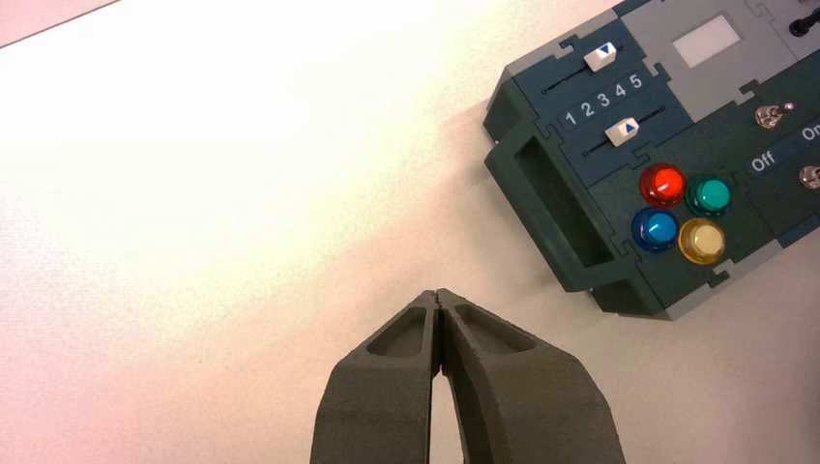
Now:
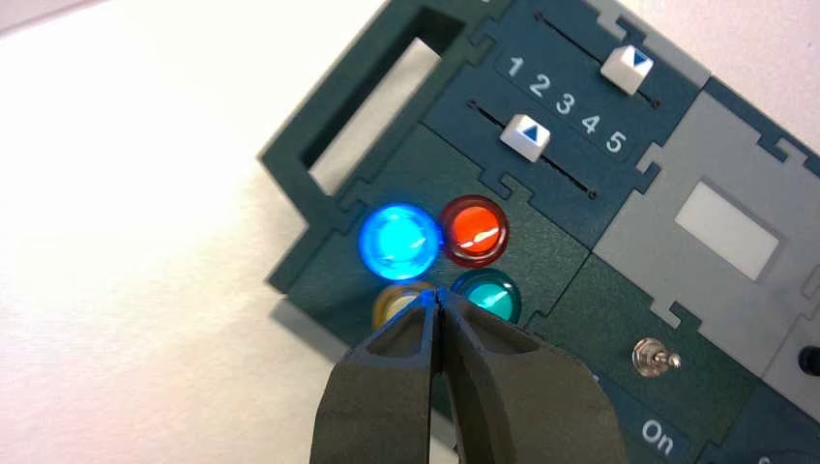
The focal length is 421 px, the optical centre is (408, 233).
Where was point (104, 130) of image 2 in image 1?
[176, 57]
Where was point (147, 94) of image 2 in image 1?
[203, 32]
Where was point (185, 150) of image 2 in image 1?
[230, 67]
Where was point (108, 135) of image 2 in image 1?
[178, 60]
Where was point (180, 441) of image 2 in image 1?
[233, 259]
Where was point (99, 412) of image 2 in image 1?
[178, 241]
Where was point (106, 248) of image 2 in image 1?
[179, 133]
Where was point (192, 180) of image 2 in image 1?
[236, 86]
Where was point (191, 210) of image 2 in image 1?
[236, 105]
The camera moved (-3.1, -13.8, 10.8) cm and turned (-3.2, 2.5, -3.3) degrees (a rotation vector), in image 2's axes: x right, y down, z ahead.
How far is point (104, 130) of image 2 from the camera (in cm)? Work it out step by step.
Match in image 1: (176, 57)
Lens distortion: small
With the camera's turn undone = (176, 57) rotated by (3.2, -2.5, 3.3) degrees = (157, 9)
Disparity in y = 9 - 130 = -121 px
Pixels from centre = 9 - 233 = -224 px
Depth = (focal length * move down - pixels from centre * move ahead) / disparity = (421 * (-13.8) - (-224) * 10.8) / (-121) = (-5809.8 - (-2419.2)) / (-121) = -3390.6 / (-121) = 28.0 cm
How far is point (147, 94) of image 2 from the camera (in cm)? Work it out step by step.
Match in image 1: (203, 32)
Lens distortion: small
With the camera's turn undone = (203, 32) rotated by (3.2, -2.5, 3.3) degrees = (186, -15)
Disparity in y = -15 - 94 = -109 px
Pixels from centre = -15 - 233 = -248 px
Depth = (focal length * move down - pixels from centre * move ahead) / disparity = (421 * (-13.8) - (-248) * 10.8) / (-109) = (-5809.8 - (-2678.4)) / (-109) = -3131.4 / (-109) = 28.7 cm
